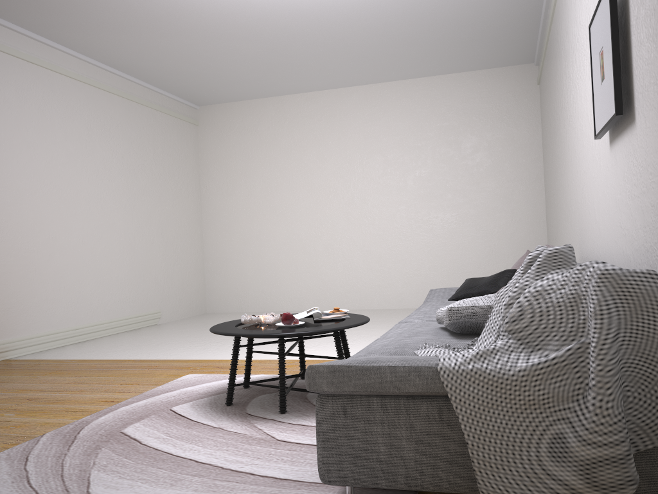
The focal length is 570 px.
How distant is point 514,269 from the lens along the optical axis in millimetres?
4050

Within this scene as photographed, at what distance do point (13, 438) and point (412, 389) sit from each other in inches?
88.8

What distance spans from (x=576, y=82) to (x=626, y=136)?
170 centimetres

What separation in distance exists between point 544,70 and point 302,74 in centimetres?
305

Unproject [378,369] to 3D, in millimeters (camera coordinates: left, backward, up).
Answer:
(-82, -1731, -370)

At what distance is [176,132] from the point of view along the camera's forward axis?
828cm

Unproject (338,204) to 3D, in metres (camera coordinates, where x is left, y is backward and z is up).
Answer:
(0.20, -8.28, 0.63)

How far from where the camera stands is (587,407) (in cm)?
150

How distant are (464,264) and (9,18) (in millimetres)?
5881

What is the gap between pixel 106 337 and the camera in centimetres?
659

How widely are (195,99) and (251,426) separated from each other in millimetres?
6692

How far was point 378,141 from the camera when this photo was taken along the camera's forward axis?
812 centimetres

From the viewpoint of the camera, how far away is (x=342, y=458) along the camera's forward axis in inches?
70.8

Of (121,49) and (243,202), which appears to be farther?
(243,202)

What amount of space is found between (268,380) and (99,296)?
4.05 metres

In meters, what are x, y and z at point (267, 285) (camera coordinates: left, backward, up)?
(1.27, -8.58, -0.58)

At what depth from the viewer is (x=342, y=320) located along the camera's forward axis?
11.1 feet

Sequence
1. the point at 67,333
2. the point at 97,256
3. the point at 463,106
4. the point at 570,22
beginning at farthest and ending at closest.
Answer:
the point at 463,106
the point at 97,256
the point at 67,333
the point at 570,22

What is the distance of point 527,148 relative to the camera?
24.9 ft

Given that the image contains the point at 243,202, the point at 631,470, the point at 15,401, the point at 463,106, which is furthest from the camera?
the point at 243,202

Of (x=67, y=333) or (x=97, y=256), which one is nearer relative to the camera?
(x=67, y=333)

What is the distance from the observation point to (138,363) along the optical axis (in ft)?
15.5

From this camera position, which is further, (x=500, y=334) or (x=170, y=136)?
(x=170, y=136)
